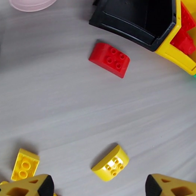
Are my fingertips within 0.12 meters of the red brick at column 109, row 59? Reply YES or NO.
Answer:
NO.
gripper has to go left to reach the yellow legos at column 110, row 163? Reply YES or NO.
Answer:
NO.
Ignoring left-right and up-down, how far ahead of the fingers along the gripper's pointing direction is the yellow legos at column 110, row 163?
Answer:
Estimated 113 millimeters.
